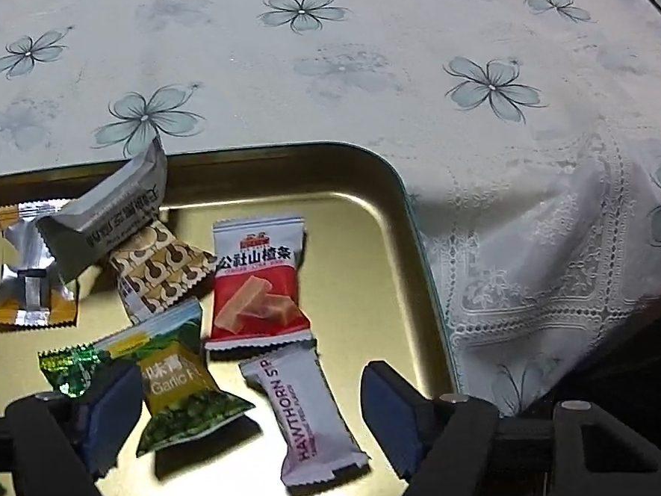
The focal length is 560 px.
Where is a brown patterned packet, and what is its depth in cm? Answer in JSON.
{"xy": [156, 268], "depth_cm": 27.4}
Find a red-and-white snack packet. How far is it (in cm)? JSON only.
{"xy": [255, 288], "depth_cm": 26.5}
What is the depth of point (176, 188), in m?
0.31
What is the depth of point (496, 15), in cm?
43.9
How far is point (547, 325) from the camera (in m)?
0.30
